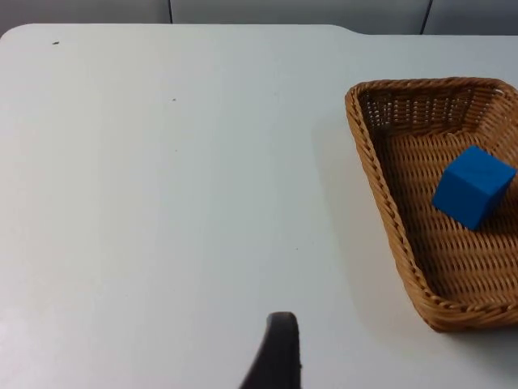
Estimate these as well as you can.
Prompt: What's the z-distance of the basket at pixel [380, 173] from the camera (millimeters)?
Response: roughly 473 mm

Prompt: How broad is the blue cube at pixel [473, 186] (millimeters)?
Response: roughly 62 mm

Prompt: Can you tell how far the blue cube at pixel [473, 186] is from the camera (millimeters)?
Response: roughly 465 mm

